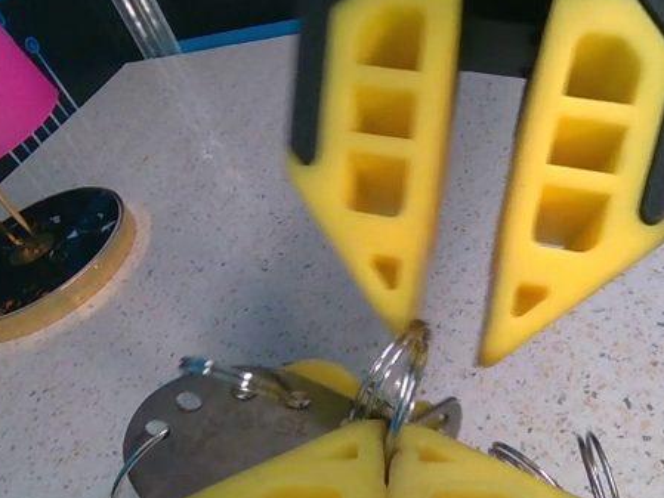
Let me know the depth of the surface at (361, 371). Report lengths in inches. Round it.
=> Close to 12 in.
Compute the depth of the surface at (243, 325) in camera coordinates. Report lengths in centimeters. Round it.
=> I'd estimate 37 cm.
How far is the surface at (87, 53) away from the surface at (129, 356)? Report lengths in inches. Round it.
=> Somewhere around 21 in.
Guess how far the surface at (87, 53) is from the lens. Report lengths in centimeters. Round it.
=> Depth: 75 cm.
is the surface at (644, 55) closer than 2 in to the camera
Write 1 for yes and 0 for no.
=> 0
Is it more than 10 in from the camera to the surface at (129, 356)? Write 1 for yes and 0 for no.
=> 1
